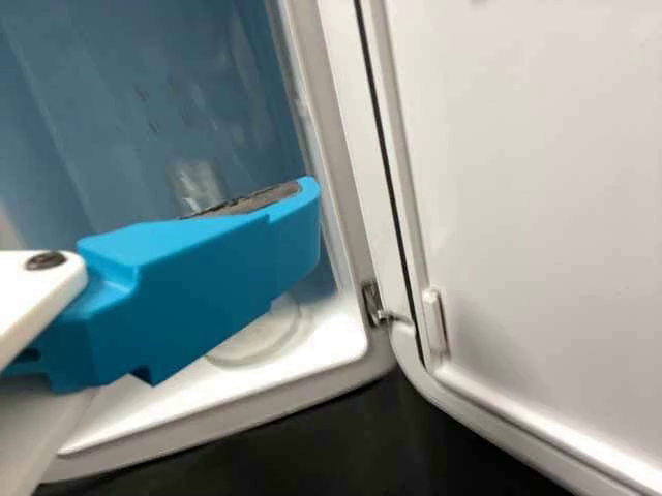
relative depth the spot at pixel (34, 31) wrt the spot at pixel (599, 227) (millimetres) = 225
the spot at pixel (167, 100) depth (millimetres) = 418
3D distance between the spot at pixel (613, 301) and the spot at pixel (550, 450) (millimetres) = 87
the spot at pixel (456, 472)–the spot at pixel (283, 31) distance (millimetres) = 254
